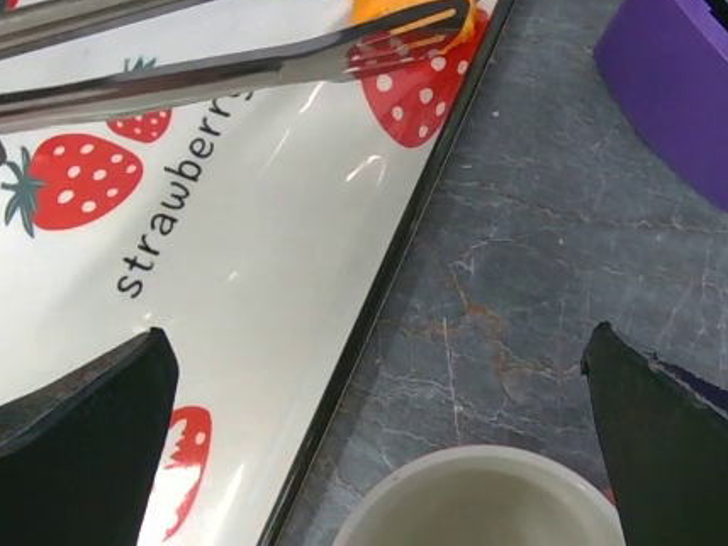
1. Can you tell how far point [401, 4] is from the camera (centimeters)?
31.1 centimeters.
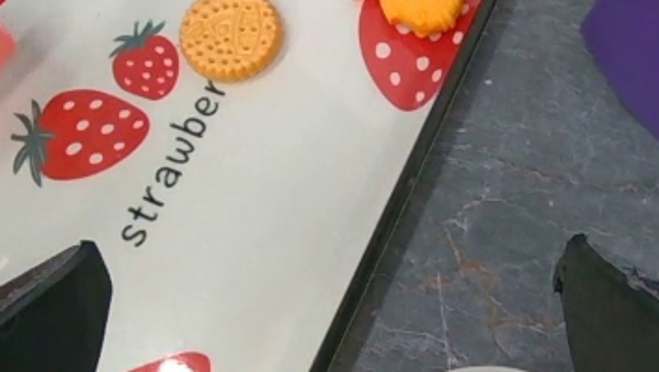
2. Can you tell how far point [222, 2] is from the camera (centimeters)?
37.9 centimeters.
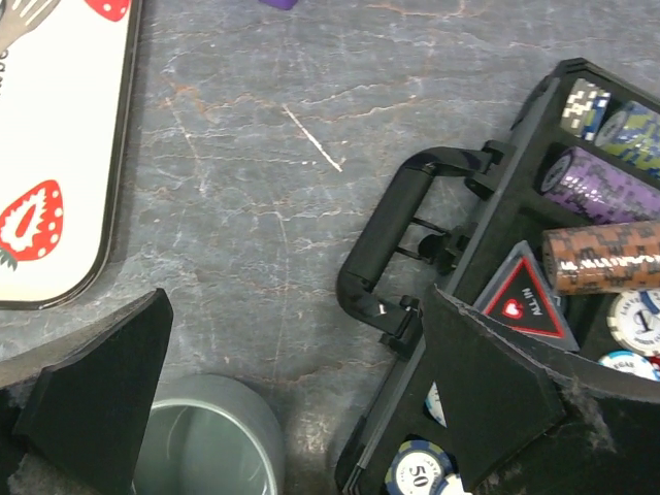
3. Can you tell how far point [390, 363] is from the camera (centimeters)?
29.0 centimeters.
